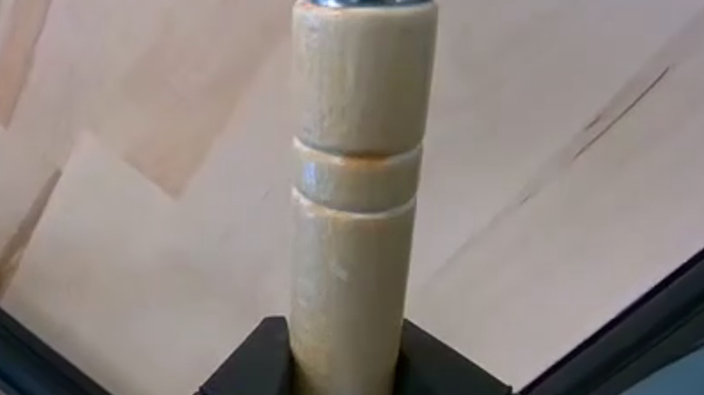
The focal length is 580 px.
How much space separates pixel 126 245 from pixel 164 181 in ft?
0.112

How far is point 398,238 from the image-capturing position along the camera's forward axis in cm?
7.8

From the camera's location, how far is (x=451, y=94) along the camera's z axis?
0.181 m

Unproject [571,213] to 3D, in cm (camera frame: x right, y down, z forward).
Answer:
(6.6, 0.5, 18.5)

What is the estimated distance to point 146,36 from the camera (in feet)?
0.629

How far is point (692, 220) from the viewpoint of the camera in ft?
0.590

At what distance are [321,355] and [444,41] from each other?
120mm

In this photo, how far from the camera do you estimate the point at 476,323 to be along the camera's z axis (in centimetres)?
20.2

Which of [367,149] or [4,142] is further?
[4,142]

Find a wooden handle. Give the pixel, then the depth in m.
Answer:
(359,206), 0.074 m

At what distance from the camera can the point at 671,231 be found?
18.2 centimetres

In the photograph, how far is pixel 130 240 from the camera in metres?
0.218

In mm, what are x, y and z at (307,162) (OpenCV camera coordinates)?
(-6, -4, 75)

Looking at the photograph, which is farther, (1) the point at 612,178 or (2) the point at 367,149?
(1) the point at 612,178

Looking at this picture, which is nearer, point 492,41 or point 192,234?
point 492,41

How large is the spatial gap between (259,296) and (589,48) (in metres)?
0.135

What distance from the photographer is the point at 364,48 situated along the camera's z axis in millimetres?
67

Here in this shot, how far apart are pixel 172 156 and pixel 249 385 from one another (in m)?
0.148
